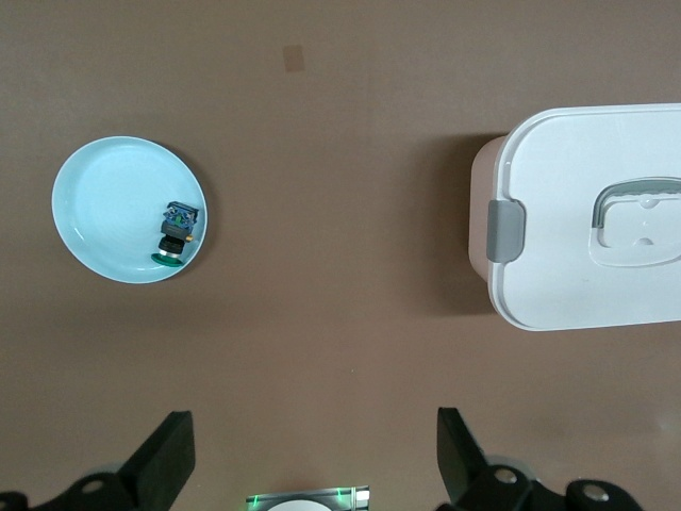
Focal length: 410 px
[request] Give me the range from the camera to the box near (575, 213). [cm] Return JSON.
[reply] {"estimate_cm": 42.2}
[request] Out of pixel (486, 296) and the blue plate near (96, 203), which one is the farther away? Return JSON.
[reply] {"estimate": "pixel (486, 296)"}
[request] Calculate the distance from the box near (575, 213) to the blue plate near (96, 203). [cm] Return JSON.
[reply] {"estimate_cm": 56.1}
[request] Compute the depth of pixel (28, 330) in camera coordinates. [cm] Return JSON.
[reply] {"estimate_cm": 55.5}
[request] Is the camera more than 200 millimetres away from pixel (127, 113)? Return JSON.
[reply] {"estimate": true}
